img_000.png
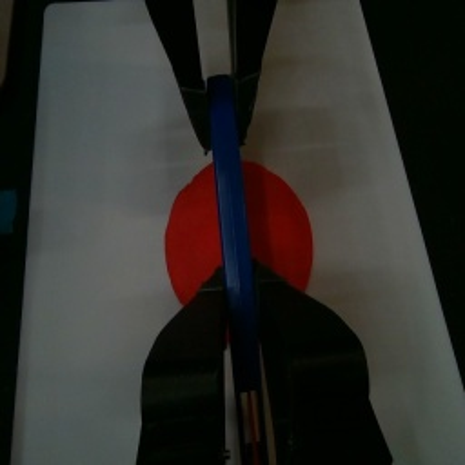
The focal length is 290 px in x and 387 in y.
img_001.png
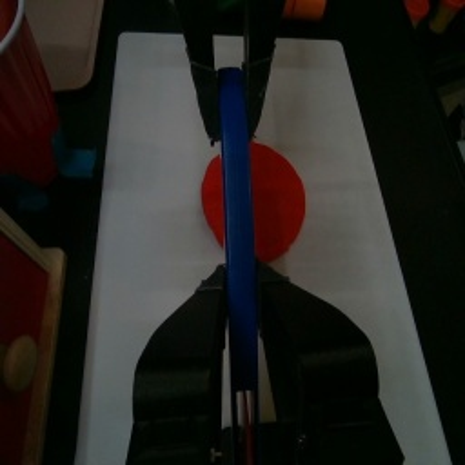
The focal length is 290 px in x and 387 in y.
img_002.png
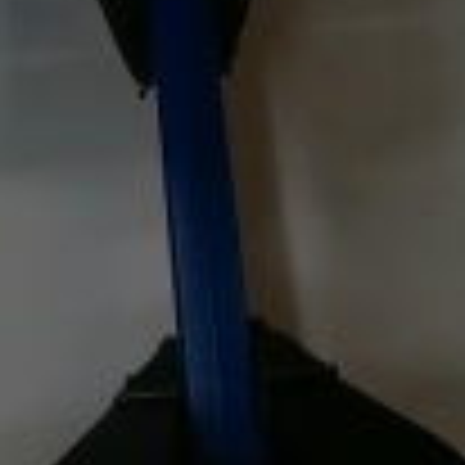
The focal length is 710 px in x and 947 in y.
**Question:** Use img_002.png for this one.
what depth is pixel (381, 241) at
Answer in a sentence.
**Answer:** From where the picture was taken, pixel (381, 241) is about 17.8 cm away.

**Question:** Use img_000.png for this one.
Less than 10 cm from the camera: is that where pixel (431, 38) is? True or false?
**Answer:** False.

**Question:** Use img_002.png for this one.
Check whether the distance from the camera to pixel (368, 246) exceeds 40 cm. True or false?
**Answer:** False.

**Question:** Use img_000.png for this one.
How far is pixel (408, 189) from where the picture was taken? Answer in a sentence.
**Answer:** The range from the camera to pixel (408, 189) is 20.0 cm.

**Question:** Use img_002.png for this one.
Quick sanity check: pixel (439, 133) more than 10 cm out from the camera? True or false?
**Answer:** True.

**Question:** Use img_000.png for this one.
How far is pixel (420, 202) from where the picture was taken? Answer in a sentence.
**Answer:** Looking through the camera, pixel (420, 202) is about 20.0 cm away.

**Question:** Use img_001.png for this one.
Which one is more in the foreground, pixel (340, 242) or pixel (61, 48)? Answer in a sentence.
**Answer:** Measured from the camera, the closer of pixel (340, 242) and pixel (61, 48) is pixel (340, 242).

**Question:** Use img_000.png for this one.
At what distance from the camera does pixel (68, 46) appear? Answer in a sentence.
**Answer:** The distance between the lens and pixel (68, 46) is 21.0 cm.

